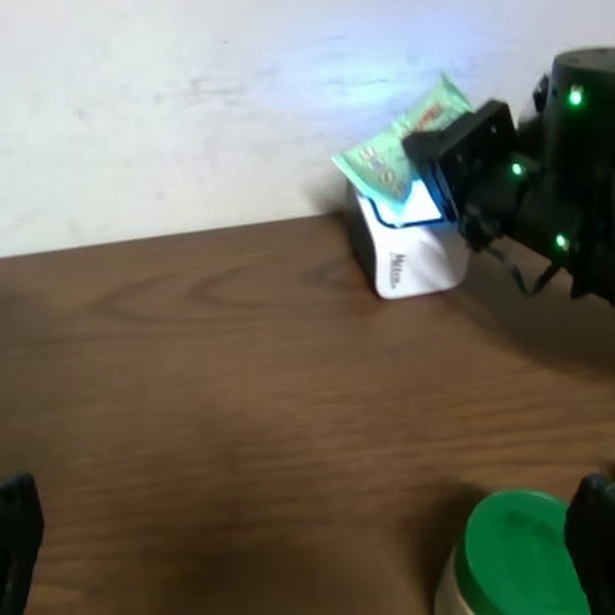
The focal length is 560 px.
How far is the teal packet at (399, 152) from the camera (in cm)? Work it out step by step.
Real size ≈ 11.8 cm
Endpoints: (359, 190), (463, 94)
Size in pixels = sqrt((463 - 359)^2 + (190 - 94)^2) = 142 px
Depth = focal length * real size / size in pixels = 560 * 11.8 / 142 = 46.5 cm
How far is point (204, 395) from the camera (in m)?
0.419
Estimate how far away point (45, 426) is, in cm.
39.6
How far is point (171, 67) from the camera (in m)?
0.470
